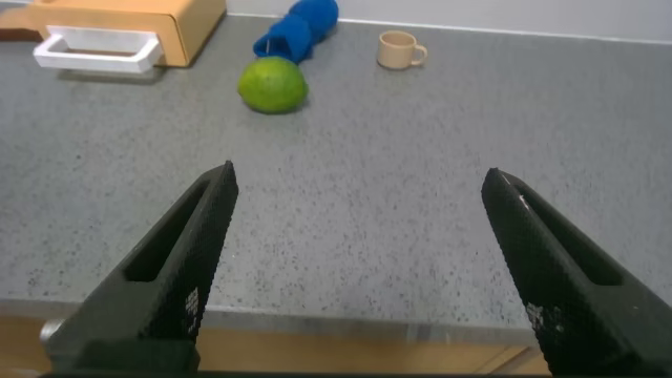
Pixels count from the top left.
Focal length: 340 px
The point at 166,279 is 19cm above the counter.
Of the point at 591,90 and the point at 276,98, the point at 591,90 is lower.
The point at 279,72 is 5cm above the counter.
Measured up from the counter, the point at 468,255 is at 0cm.
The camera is 26cm above the counter.
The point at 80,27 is 6cm above the counter.
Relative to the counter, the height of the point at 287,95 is 3cm.
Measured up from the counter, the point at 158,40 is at 5cm.
